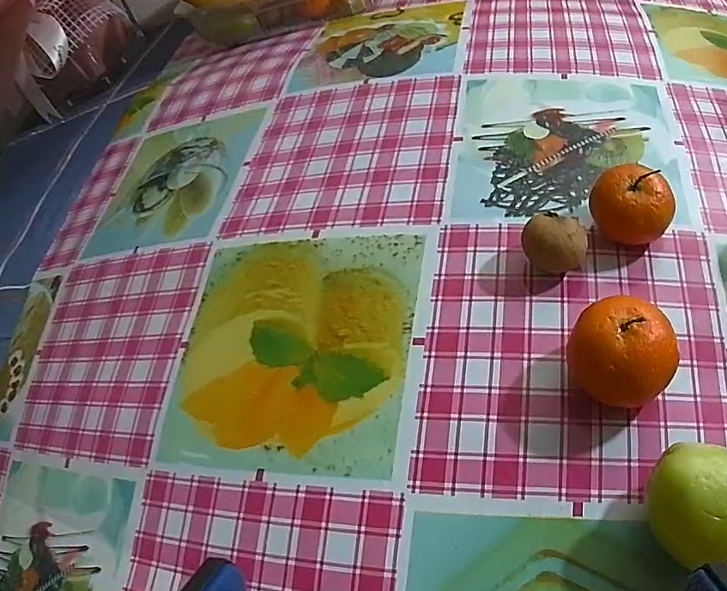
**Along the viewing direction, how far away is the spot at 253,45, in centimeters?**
41.5

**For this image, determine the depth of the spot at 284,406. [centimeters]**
21.5

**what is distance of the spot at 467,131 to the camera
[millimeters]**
278

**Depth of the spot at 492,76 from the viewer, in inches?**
11.8

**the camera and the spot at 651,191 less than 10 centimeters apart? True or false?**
false

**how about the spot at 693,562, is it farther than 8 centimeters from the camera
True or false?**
true

